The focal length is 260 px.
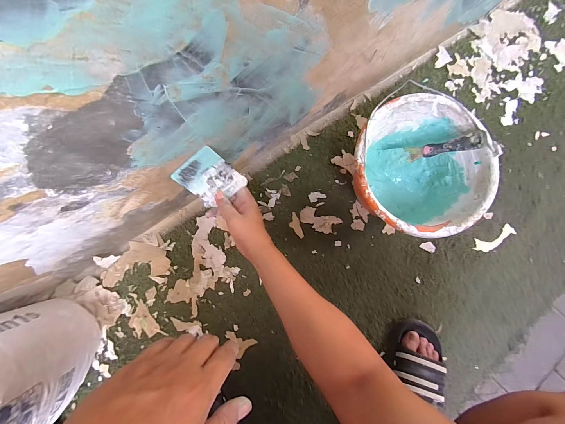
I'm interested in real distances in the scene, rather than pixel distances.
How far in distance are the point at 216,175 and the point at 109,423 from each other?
33.4 cm

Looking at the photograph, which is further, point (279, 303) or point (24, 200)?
point (279, 303)

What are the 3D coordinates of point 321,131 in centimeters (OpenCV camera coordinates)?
(8.8, -18.2, 59.3)

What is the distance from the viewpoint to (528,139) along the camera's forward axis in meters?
0.64

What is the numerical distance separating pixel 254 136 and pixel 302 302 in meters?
0.29

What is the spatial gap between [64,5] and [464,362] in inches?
32.03

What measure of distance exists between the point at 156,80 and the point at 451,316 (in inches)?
26.94

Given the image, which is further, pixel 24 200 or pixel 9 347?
pixel 9 347

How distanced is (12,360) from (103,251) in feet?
0.68

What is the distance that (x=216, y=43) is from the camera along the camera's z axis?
0.24 meters

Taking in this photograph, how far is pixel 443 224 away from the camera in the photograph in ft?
1.48

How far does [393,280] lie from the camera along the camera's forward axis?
0.58m

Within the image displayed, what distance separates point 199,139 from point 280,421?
57.4 cm

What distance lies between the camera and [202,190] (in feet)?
1.48

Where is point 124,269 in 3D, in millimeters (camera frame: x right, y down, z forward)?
(-335, 121, 558)

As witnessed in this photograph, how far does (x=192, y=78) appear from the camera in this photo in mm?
262

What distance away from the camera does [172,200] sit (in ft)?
1.67

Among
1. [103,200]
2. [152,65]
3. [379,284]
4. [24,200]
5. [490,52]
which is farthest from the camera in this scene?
[490,52]

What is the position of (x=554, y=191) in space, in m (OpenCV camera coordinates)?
(0.655, -0.050, 0.634)

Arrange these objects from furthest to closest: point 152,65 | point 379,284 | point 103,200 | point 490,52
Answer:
1. point 490,52
2. point 379,284
3. point 103,200
4. point 152,65

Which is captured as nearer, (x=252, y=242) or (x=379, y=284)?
(x=252, y=242)

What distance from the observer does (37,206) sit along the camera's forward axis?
0.970 feet

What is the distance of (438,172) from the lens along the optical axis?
0.55 meters
